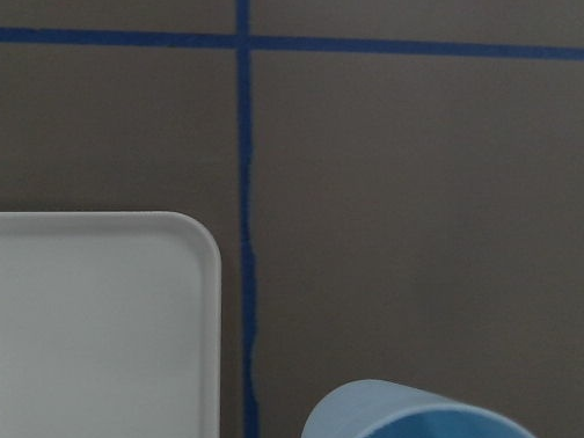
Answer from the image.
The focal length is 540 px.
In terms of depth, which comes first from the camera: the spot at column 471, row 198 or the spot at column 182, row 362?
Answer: Going with the spot at column 182, row 362.
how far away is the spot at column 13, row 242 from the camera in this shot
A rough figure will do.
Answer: 13 inches from the camera.
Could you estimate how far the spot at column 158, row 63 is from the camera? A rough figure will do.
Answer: About 15 inches from the camera.
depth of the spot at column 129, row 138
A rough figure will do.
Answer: I'd say 14 inches.
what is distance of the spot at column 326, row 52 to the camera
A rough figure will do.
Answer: Its depth is about 16 inches.
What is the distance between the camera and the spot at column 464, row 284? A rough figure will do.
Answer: It's 16 inches away.
